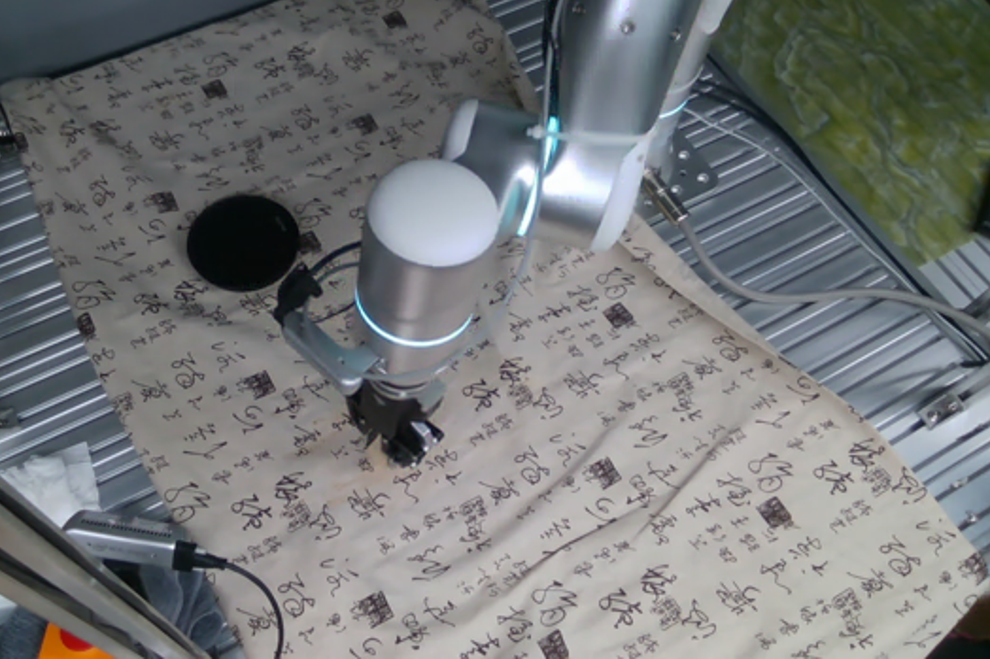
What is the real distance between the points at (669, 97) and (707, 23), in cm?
11.6
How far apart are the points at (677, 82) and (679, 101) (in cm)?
4.4
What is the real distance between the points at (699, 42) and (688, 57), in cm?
2.2
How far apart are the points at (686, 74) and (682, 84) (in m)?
0.016
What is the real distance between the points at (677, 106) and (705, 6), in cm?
17.9
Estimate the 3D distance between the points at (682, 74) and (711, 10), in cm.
10.6
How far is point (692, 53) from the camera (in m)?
0.992
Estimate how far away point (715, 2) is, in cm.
90.9
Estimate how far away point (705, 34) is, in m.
0.971
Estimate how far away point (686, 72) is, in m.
1.020
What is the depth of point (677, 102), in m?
1.070
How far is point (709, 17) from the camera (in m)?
0.938
